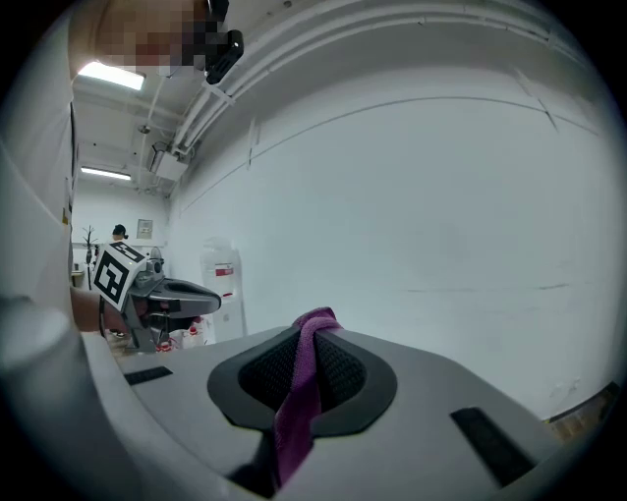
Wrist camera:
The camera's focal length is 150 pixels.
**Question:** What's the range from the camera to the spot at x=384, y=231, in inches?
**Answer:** 26.6 in.

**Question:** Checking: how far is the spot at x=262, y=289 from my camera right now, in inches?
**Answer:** 42.6 in.

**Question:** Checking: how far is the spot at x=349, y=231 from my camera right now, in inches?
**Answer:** 30.1 in.

